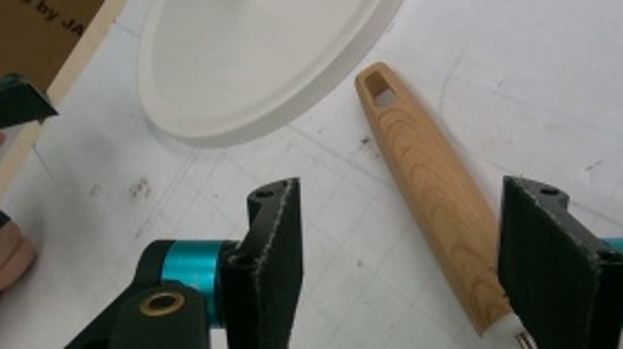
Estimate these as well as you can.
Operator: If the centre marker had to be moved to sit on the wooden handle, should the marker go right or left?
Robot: right
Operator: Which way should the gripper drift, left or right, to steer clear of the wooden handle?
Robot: left
